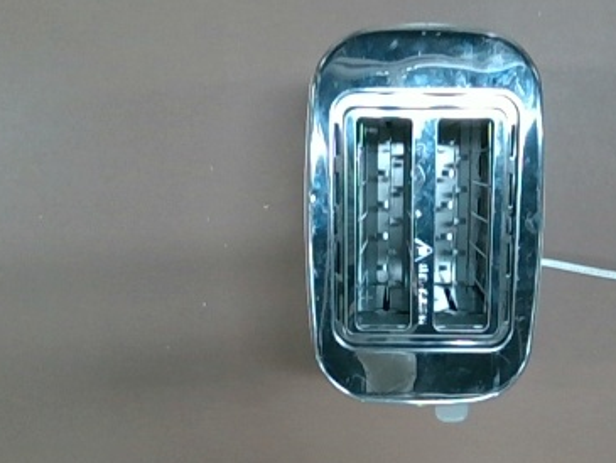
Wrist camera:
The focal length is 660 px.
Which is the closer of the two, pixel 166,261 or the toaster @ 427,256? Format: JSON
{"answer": "toaster @ 427,256"}
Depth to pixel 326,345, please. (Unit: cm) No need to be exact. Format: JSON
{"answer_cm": 44}
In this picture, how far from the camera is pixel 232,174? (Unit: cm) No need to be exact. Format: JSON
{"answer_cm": 62}
